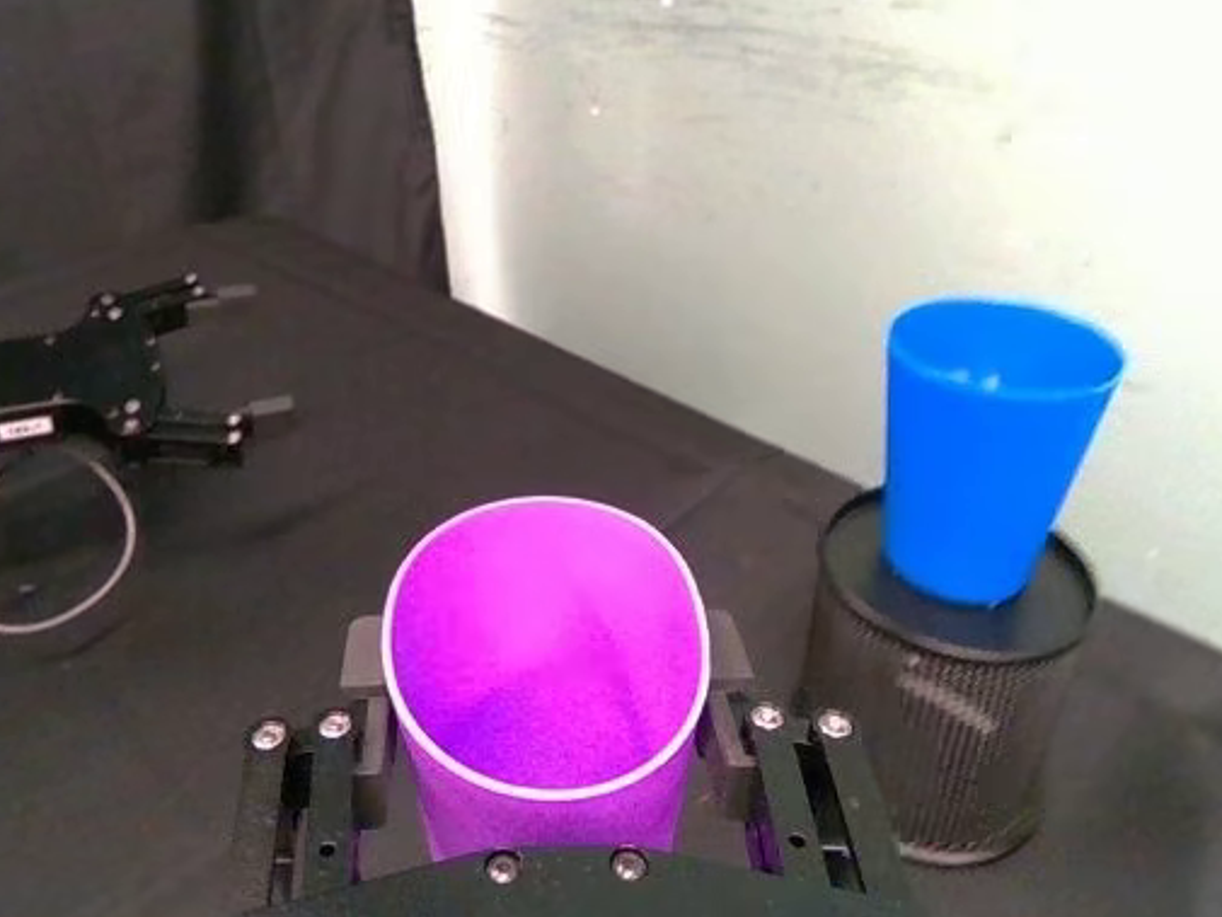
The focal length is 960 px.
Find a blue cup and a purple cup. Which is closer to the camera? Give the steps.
Blue cup: pixel (993, 473), depth: about 26.6 cm
Purple cup: pixel (548, 639), depth: about 17.2 cm
Depths: 17.2 < 26.6
Answer: purple cup
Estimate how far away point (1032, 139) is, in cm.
65.6
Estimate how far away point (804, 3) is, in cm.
74.7
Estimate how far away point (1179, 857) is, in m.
0.317
